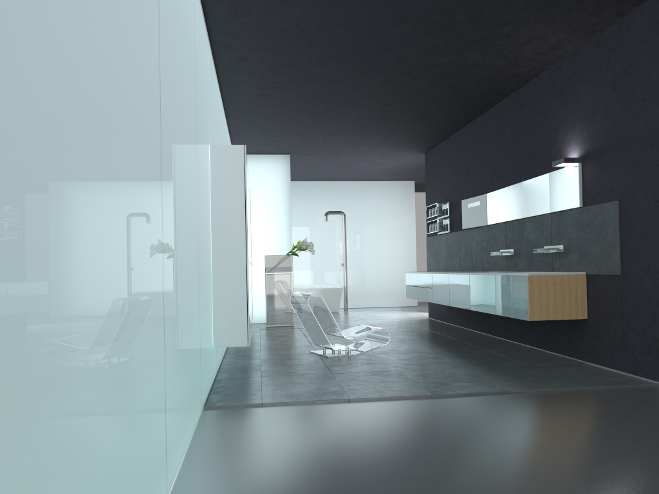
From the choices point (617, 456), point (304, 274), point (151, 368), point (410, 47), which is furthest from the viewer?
point (304, 274)

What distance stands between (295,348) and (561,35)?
214 inches

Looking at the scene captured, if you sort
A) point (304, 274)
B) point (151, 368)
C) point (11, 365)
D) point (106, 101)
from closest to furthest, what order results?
1. point (11, 365)
2. point (106, 101)
3. point (151, 368)
4. point (304, 274)

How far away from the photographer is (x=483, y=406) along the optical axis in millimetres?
4881

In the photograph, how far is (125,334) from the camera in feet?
7.04

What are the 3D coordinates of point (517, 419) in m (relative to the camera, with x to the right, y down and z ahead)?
(1.47, 1.25, 4.45)

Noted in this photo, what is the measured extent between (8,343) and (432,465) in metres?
2.86

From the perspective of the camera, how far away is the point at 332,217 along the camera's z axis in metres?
16.8

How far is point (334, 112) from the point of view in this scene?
9478mm

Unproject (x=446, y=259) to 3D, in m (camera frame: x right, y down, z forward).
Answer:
(2.41, 0.00, 11.79)

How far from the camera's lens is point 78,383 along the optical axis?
1.58 m

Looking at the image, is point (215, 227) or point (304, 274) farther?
point (304, 274)

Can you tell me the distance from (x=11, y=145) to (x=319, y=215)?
15618 millimetres

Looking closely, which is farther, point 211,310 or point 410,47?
point 410,47

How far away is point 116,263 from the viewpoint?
2.04 meters

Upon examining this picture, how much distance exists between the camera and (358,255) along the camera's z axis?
16869mm

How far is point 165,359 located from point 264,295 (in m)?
9.69

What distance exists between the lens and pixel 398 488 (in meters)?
3.12

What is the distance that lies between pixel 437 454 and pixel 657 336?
322cm

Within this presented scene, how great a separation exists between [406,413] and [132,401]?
9.61ft

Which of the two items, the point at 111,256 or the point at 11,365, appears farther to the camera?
the point at 111,256

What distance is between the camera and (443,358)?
7348mm

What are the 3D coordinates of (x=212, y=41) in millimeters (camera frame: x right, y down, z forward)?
(-1327, -2463, 6446)
